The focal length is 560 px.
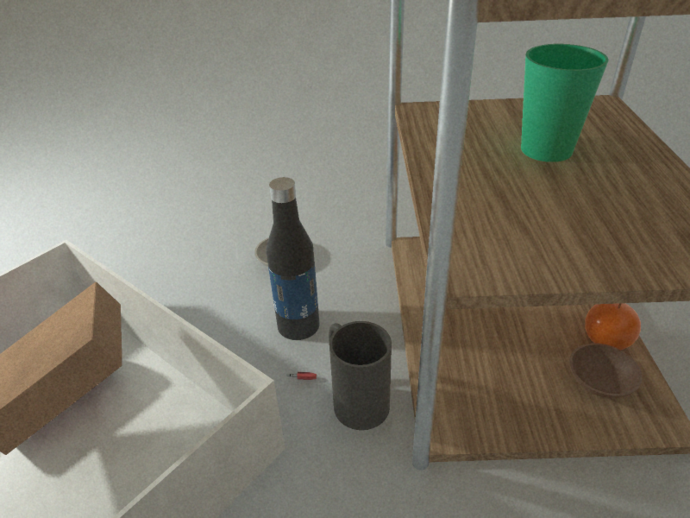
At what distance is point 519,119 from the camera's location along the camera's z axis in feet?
2.39

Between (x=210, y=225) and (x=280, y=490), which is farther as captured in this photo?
(x=210, y=225)

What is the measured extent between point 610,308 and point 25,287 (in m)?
0.76

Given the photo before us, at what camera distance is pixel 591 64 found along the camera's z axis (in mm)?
613

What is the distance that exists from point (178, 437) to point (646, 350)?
59.2 centimetres

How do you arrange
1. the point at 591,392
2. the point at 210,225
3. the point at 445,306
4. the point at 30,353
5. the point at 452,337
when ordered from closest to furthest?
the point at 445,306 < the point at 30,353 < the point at 591,392 < the point at 452,337 < the point at 210,225

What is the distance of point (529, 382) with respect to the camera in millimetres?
686

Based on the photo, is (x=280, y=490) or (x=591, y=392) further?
(x=591, y=392)

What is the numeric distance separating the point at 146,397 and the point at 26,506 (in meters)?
0.17

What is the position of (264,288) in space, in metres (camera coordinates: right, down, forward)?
(-0.123, 0.046, 0.859)

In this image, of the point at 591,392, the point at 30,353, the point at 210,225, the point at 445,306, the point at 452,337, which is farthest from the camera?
the point at 210,225

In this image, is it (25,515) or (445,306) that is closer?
(445,306)

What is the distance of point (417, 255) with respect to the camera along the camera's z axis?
889 mm

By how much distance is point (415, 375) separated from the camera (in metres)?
0.70

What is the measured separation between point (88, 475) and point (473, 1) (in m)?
0.60

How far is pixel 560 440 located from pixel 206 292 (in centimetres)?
53.0

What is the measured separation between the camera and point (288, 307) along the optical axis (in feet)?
2.41

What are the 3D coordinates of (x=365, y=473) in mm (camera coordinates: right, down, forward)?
(22, 235, 614)

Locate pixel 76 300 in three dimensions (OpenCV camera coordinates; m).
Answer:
(-0.300, 0.047, 0.626)

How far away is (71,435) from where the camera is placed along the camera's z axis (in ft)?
2.17

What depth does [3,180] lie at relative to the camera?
1.15m

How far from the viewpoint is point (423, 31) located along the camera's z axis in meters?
1.83

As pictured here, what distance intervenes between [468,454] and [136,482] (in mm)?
364
